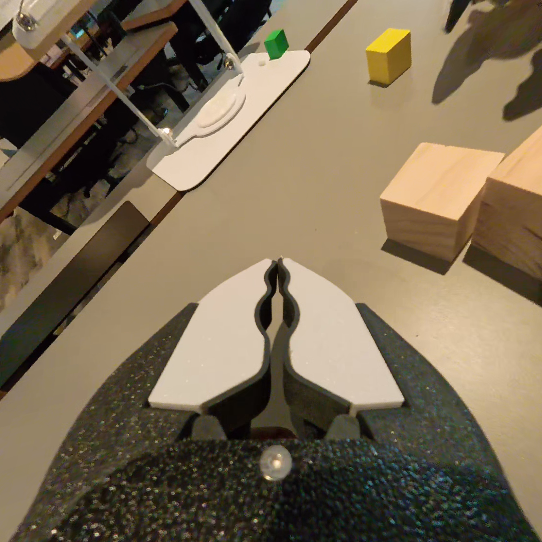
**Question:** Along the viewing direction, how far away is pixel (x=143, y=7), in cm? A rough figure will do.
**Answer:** 152

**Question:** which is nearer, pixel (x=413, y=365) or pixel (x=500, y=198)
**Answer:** pixel (x=413, y=365)

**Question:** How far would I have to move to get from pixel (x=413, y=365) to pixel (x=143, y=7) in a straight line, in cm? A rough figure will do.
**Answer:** 216

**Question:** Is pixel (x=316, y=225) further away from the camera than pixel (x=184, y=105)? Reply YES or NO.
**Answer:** NO

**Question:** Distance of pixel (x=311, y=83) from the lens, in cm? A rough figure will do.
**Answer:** 30

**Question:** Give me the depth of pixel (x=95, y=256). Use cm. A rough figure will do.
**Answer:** 34

